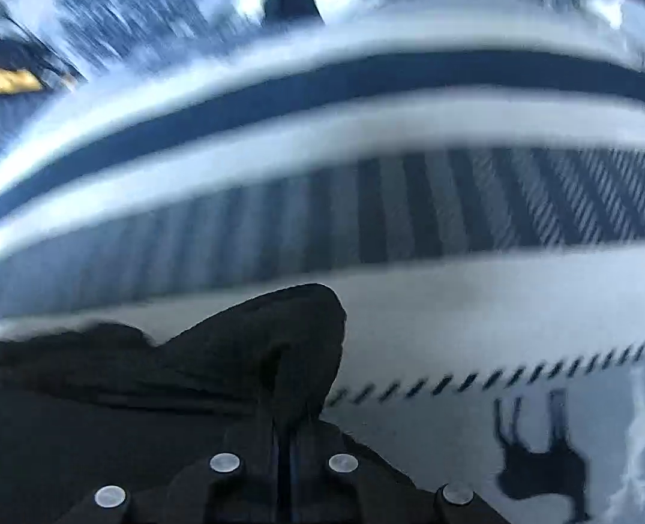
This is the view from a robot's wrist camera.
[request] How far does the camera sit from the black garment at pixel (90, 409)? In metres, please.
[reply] approx. 0.172 m
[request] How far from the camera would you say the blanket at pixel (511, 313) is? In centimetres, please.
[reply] approx. 19.1 cm
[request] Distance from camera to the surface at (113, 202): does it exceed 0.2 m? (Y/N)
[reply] Y
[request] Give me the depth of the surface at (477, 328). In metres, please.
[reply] approx. 0.191 m
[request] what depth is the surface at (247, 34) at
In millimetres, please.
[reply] approx. 440 mm
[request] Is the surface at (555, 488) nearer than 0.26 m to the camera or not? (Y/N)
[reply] Y
